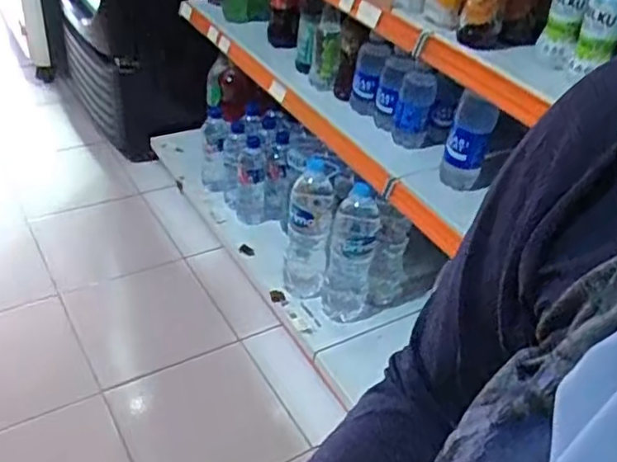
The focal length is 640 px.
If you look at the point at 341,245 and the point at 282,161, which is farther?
the point at 282,161

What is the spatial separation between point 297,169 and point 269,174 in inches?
3.73

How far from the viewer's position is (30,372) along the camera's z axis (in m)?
1.45

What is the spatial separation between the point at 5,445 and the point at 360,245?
0.77 m

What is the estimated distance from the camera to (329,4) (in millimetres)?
1221

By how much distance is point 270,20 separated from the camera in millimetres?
1382

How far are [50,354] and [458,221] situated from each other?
3.189ft

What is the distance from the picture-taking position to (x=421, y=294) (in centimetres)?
141.4

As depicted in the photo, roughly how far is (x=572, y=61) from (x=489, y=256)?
59.2 centimetres

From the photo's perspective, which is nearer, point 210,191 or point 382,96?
point 382,96

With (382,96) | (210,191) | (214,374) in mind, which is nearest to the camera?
(382,96)

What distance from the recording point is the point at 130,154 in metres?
2.14

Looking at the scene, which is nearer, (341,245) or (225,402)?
(341,245)

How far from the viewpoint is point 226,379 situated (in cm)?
143.8

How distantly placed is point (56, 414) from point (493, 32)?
1.04 metres

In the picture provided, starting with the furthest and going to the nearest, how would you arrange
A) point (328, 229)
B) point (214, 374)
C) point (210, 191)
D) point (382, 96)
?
point (210, 191)
point (214, 374)
point (328, 229)
point (382, 96)

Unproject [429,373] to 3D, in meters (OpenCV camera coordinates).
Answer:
(0.077, 0.091, 0.406)

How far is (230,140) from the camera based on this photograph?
1.50 metres

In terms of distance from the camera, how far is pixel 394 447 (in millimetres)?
427

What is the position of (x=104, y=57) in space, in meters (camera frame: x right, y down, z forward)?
(-0.516, -0.440, 1.609)

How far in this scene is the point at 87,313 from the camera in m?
1.47

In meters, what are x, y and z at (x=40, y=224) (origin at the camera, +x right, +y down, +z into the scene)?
(-0.642, -0.015, 1.526)

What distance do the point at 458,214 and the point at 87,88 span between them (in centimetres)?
112.3
